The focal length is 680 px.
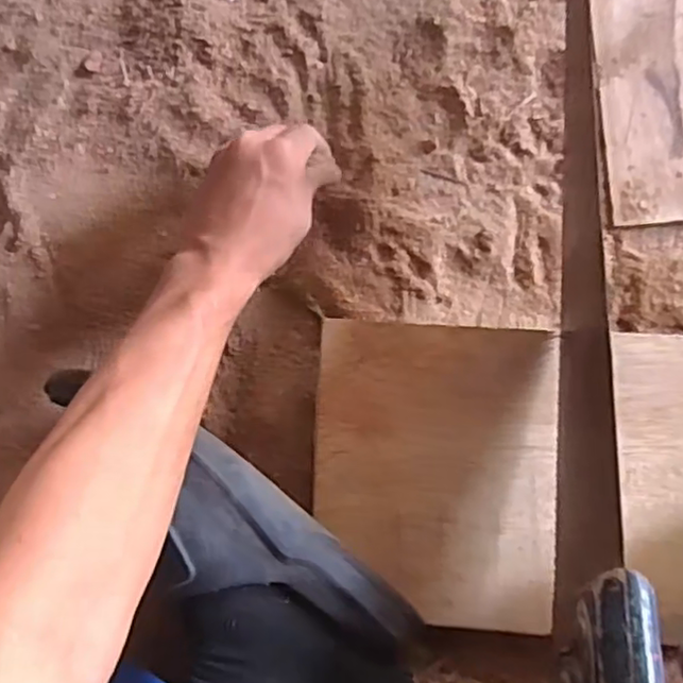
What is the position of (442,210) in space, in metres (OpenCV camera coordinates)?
(0.069, -0.095, 0.526)

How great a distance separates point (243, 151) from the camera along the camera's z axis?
0.405 metres

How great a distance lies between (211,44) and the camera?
0.526m

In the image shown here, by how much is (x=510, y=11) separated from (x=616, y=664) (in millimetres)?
455

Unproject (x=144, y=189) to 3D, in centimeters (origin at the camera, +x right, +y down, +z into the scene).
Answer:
(-15.4, -11.6, 51.1)

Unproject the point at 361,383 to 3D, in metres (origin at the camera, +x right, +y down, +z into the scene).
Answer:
(0.009, 0.029, 0.446)

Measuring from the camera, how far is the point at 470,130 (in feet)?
1.767

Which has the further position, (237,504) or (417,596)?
(417,596)

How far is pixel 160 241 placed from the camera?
1.638ft

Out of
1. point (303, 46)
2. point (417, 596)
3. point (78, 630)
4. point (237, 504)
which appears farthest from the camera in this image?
point (303, 46)

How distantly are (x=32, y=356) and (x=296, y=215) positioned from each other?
0.226 metres

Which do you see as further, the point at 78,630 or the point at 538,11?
the point at 538,11

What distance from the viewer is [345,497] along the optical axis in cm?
43.6

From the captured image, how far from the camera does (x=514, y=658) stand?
18.17 inches

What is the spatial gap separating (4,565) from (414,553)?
0.269 metres

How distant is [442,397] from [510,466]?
2.37 inches

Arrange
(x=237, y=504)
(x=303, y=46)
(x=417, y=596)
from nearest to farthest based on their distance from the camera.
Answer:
(x=237, y=504) < (x=417, y=596) < (x=303, y=46)

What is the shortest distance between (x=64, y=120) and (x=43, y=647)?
425 mm

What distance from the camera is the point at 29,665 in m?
0.221

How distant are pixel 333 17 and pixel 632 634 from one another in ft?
1.508

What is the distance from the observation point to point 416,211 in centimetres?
52.2

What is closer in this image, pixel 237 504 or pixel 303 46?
pixel 237 504

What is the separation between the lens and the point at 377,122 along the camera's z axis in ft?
1.760
